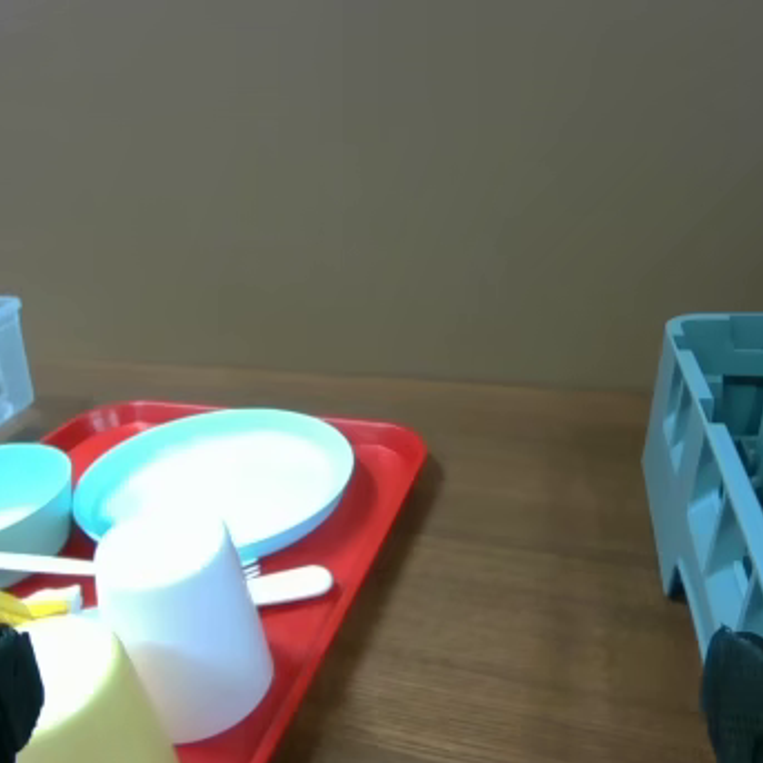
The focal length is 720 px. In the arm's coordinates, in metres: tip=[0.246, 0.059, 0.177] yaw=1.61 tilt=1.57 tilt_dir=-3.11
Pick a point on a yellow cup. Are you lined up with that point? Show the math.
Yellow cup: pixel (98, 755)
Where the gripper would land if lowered vertically: below the picture
Error right in the picture ≈ -0.096 m
Error up in the picture ≈ 0.092 m
Picture right, in the arm's axes = (cos(yaw), sin(yaw)) = (cos(1.61), sin(1.61)) = (-0.039, 0.999)
Picture up, in the arm's axes = (-sin(yaw), cos(yaw)) = (-0.999, -0.039)
Move = error right × picture right + error up × picture up = -0.096 × (-0.039, 0.999) + 0.092 × (-0.999, -0.039) = (-0.088, -0.099) m
Goal = tip + move = (0.246, 0.059) + (-0.088, -0.099) = (0.158, -0.040) m
Length of the move = √((-0.088)² + (-0.099)²) = 0.132 m
Lined up (within 0.02 m)? 0.132 ≥ 0.02, so no
